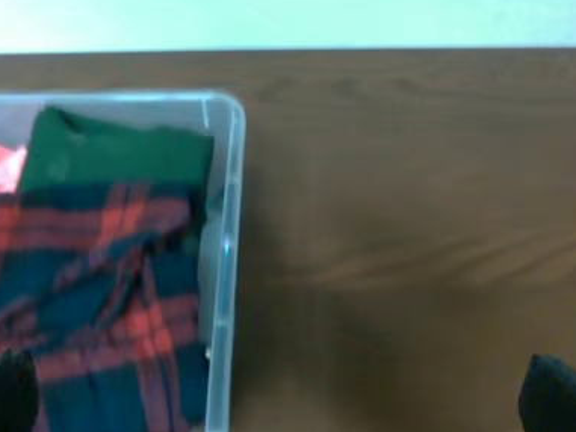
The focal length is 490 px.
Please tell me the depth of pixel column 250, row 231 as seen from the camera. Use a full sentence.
The estimated depth of pixel column 250, row 231 from the camera is 46.1 cm.
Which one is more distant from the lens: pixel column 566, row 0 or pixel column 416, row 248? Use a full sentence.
As for pixel column 566, row 0 and pixel column 416, row 248, the farther away is pixel column 566, row 0.
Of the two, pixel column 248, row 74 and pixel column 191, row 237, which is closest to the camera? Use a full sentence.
Of pixel column 248, row 74 and pixel column 191, row 237, nearest the camera position is pixel column 191, row 237.
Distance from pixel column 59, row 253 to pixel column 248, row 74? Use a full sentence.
Between pixel column 248, row 74 and pixel column 59, row 253, the distance is 38.8 cm.
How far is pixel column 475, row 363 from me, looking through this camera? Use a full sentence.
Along the camera's viewing axis, pixel column 475, row 363 is 38.5 cm out.
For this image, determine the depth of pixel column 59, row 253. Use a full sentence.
Relative to the camera, pixel column 59, row 253 sits at a depth of 28.4 cm.
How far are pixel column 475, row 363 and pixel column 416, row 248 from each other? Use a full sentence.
Between pixel column 475, row 363 and pixel column 416, row 248, the distance is 11.2 cm.
